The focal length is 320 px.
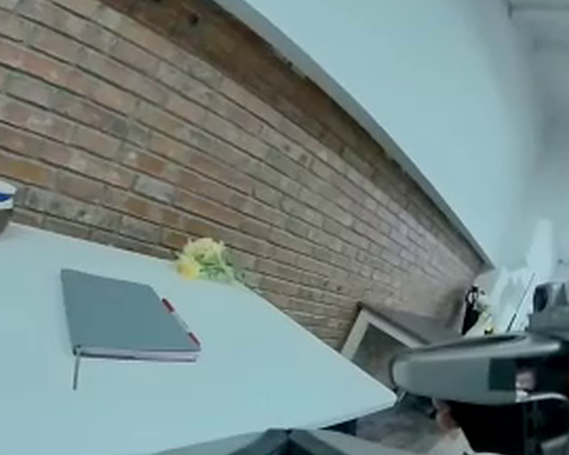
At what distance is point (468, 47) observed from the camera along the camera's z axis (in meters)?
1.41

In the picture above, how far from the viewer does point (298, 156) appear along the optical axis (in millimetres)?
1127

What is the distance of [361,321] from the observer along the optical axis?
1572 millimetres

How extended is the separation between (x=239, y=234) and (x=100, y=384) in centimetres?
81.1

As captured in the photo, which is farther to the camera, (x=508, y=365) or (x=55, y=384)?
(x=55, y=384)

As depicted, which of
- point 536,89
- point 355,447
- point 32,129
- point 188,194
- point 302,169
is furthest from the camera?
point 536,89

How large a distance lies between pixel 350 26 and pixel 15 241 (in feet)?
3.49

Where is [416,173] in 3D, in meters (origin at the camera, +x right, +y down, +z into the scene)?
(0.616, -0.263, 1.448)

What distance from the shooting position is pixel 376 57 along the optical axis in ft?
3.44

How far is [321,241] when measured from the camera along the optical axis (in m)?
1.30

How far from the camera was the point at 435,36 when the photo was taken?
3.999ft

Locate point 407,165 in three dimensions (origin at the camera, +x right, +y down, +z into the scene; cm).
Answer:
(55.2, -28.9, 139.3)

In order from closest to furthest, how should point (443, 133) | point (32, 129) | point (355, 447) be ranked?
point (355, 447)
point (32, 129)
point (443, 133)

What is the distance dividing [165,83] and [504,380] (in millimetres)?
918

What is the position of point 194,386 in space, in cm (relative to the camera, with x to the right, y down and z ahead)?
(-10.2, 17.6, 32.2)

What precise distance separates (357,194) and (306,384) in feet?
3.44

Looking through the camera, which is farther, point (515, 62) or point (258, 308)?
point (515, 62)

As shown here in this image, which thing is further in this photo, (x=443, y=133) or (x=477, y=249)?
(x=477, y=249)

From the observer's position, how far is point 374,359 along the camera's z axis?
1.85 metres

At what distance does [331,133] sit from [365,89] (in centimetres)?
20.9

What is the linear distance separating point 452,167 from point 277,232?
1047mm

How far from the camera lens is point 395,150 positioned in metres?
1.31

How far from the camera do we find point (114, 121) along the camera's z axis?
748mm
